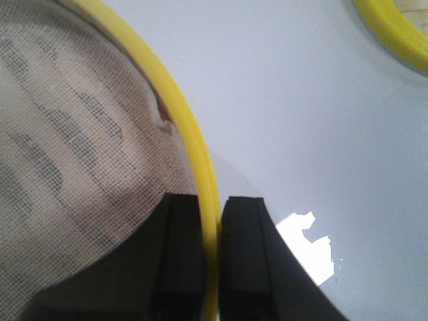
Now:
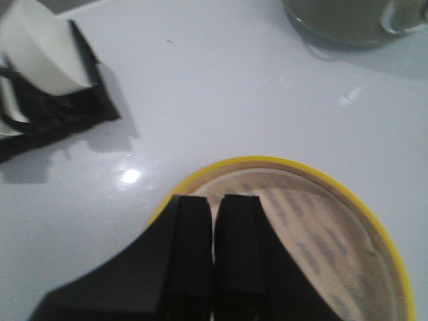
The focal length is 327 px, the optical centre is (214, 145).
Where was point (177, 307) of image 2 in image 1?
on the gripper
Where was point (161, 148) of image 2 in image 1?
out of view
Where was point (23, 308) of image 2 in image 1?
out of view
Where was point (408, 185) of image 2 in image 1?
[264, 25]
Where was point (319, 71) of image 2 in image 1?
out of view
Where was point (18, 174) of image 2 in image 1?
out of view
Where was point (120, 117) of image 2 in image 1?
out of view
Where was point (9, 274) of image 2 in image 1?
out of view
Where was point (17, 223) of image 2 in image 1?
out of view
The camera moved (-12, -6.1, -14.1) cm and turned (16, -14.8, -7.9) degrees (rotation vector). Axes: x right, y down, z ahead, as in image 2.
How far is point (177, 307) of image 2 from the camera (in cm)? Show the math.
Match in image 1: it moves with the camera, so can't triangulate
Depth ≈ 7.3 cm
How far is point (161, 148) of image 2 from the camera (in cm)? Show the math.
Match in image 1: out of view, so can't triangulate
Depth ≈ 44.7 cm
